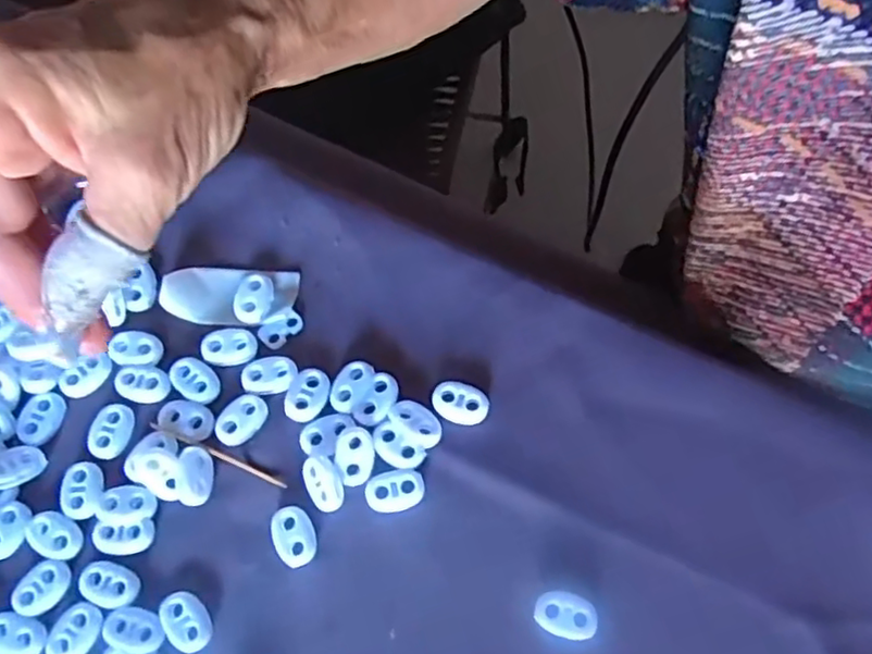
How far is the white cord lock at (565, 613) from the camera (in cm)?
25.0
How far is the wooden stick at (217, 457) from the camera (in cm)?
27.3
